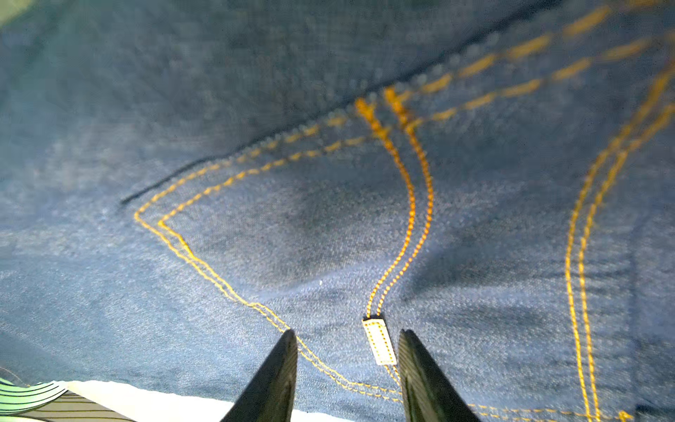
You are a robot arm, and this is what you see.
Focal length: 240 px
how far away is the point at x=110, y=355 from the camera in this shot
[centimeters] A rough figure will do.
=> 26 centimeters
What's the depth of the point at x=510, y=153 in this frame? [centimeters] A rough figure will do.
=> 6 centimeters
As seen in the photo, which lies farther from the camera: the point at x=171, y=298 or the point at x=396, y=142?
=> the point at x=171, y=298
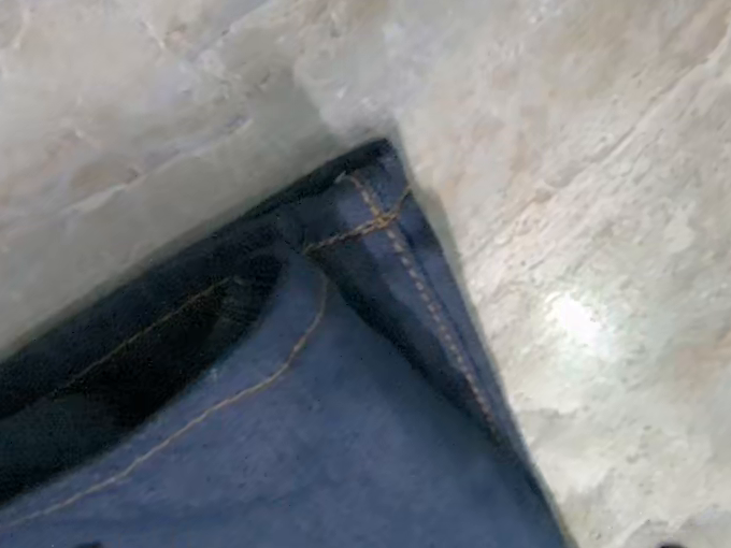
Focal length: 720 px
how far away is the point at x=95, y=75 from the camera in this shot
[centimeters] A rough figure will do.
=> 15 centimeters
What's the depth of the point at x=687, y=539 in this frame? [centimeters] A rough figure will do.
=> 30 centimeters
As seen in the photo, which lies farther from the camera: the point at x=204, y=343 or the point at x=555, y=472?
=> the point at x=555, y=472
